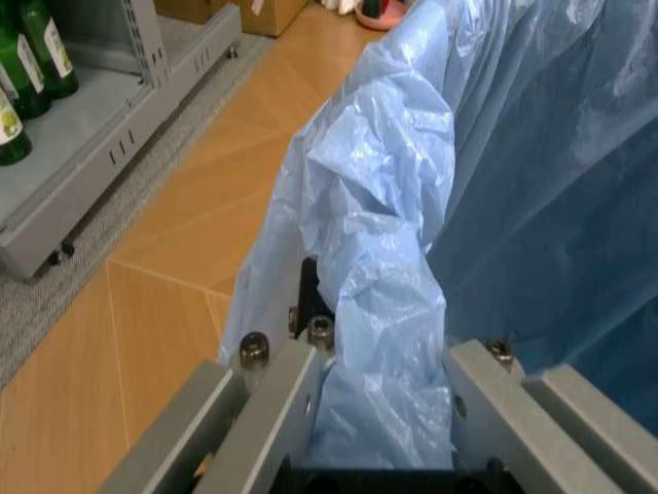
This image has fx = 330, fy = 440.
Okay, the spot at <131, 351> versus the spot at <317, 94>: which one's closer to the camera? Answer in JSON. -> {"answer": "spot at <131, 351>"}
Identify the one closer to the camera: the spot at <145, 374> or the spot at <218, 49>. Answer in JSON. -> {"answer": "spot at <145, 374>"}
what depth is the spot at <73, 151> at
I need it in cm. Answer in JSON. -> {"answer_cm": 58.7}
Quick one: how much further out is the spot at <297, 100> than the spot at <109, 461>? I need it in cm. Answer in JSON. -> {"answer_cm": 49.6}
